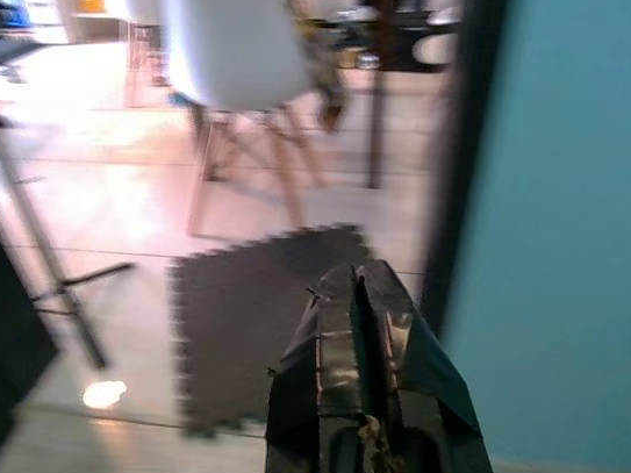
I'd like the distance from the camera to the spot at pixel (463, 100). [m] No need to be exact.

Roughly 0.45 m from the viewpoint.

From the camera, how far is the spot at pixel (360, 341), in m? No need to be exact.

About 0.08 m.

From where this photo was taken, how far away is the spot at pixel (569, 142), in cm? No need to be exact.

The camera is 42 cm from the spot at pixel (569, 142).

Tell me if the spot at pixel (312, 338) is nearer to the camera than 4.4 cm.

No.

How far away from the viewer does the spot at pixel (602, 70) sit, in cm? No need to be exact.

38 cm.

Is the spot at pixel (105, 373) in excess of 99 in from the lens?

No.

